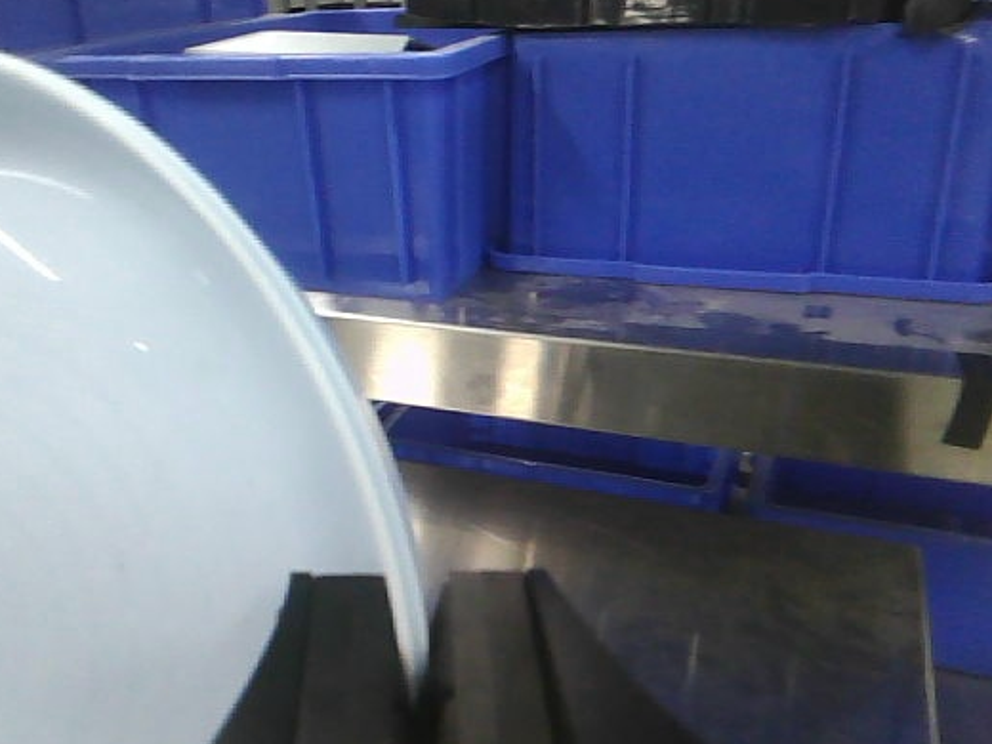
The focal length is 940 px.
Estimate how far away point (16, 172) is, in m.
0.148
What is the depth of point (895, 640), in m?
0.457
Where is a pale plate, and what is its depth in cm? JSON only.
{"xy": [90, 428], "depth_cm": 15.7}
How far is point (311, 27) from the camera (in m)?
1.018
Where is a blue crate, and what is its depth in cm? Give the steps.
Location: (836, 161)
Edges: (751, 286), (766, 31)
Apparent span = √((766 − 751)² + (286 − 31)²) = 255 px
Physical span ≈ 16.8 cm
Depth = focal length × physical span ÷ apparent span = 940 × 16.8 ÷ 255 = 61.9 cm
